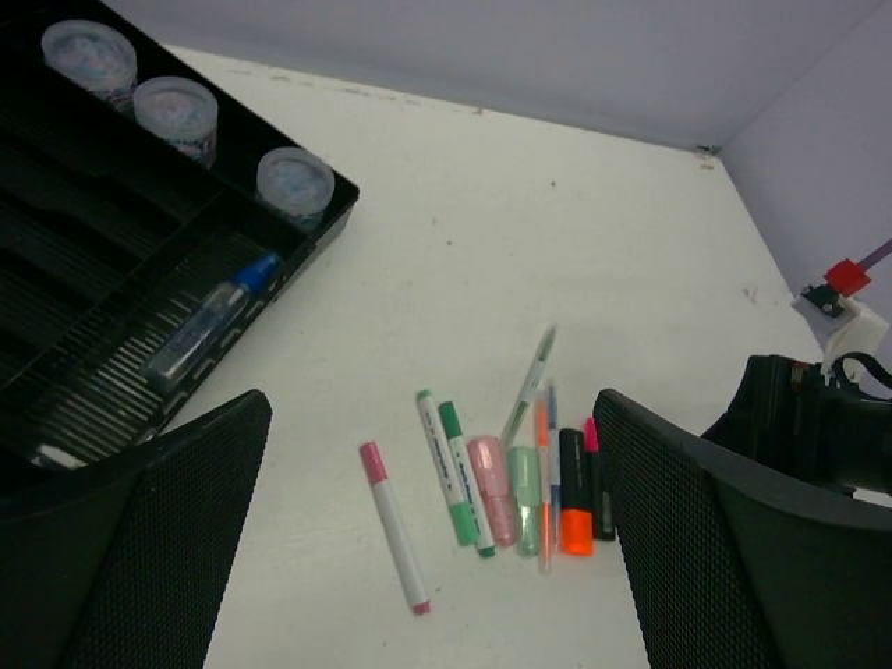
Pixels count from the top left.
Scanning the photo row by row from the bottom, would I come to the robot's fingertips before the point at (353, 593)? no
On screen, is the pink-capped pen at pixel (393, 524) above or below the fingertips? below
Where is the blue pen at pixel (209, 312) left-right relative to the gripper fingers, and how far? 157 mm left
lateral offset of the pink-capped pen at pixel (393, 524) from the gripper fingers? 34 mm left
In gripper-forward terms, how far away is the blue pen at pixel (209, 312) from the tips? 179 mm
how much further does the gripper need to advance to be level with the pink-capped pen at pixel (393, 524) 76 mm
